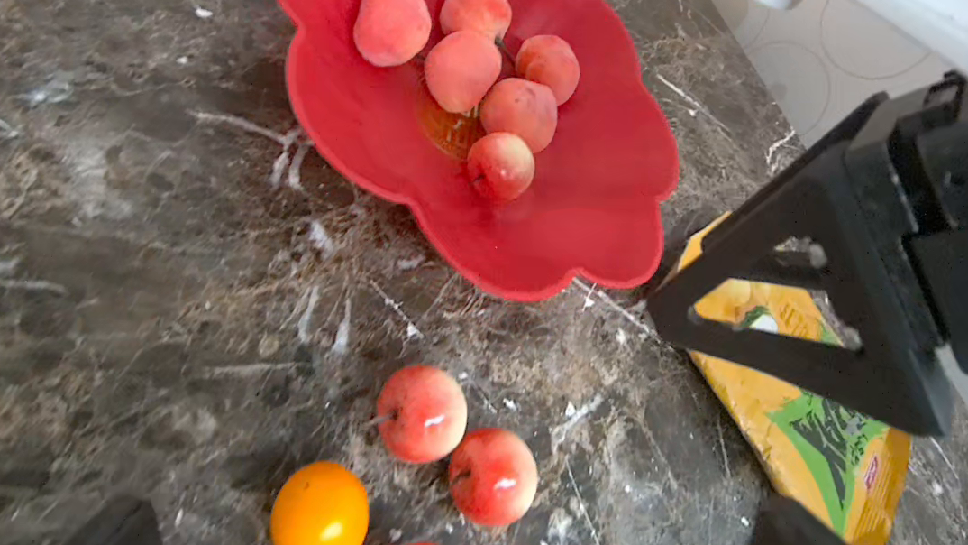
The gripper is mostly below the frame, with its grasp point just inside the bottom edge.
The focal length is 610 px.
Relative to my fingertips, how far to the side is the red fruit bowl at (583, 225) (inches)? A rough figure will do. 3 in to the right to line up with the red fruit bowl at (583, 225).
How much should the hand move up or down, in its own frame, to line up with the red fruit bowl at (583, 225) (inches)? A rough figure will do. For the arm to point straight at the red fruit bowl at (583, 225), its up/down shift in the gripper's frame is 3 in down.
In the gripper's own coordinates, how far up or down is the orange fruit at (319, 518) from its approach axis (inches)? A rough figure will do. The gripper's vertical error to the orange fruit at (319, 518), expressed in its own frame, is 4 in down.
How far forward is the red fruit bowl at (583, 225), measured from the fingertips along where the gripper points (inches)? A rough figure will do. Estimated 9 in.
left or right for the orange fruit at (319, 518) The answer is left.
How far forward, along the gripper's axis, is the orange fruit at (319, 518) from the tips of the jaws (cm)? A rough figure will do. That'd be 7 cm.
